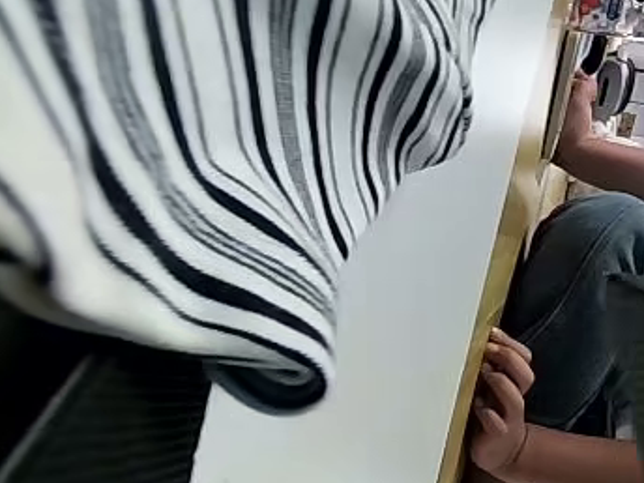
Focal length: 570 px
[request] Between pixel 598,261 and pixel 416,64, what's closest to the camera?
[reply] Pixel 416,64 is closer to the camera.
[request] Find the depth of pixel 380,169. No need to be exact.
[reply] Depth: 15 cm.
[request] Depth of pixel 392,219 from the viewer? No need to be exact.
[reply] Maybe 19 cm.
